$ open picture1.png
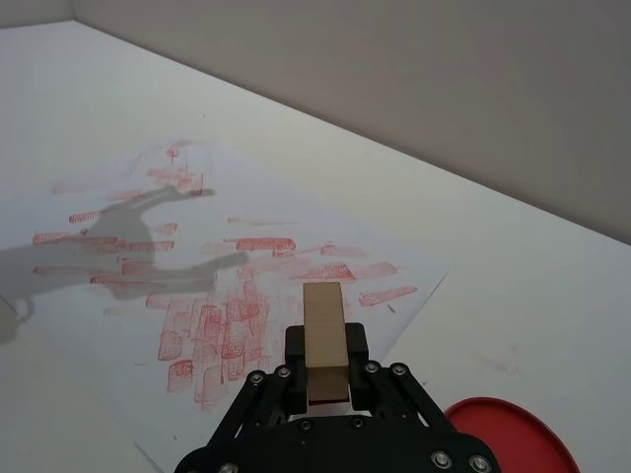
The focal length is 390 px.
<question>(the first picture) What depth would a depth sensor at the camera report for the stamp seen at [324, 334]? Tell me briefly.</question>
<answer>Close to 158 mm.</answer>
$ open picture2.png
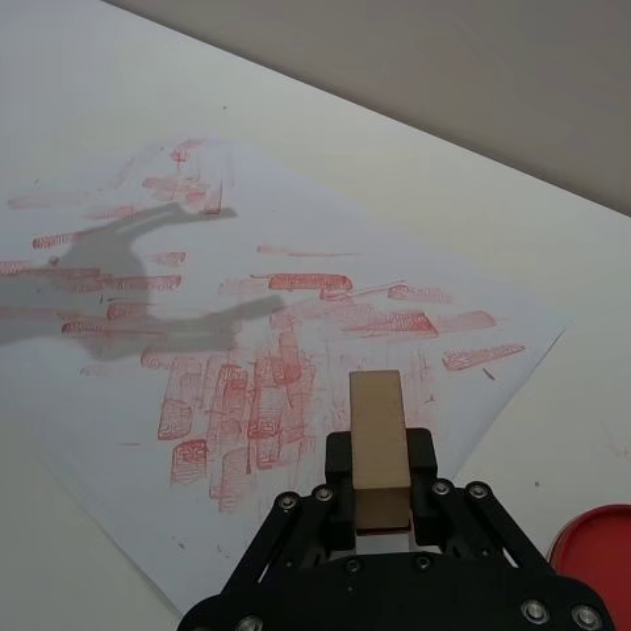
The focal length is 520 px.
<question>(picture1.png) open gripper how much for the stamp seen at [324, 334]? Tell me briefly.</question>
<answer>Around 17 mm across.</answer>
